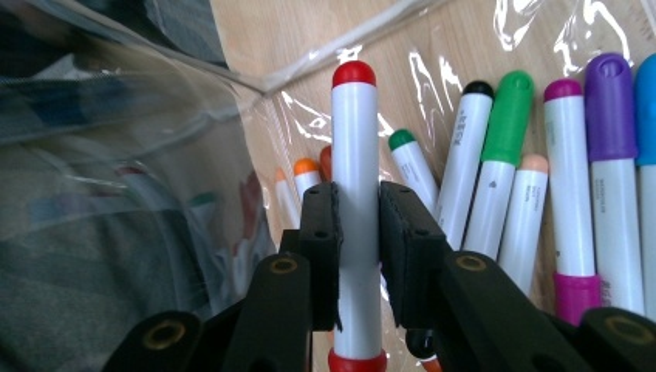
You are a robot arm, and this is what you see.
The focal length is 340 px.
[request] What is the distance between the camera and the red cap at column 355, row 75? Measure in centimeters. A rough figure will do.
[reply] 11 cm
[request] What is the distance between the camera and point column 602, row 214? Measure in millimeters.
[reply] 146 mm
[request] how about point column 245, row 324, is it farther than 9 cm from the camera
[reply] No
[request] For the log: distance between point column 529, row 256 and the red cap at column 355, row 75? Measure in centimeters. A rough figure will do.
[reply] 12 cm
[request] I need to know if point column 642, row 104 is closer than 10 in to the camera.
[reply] Yes
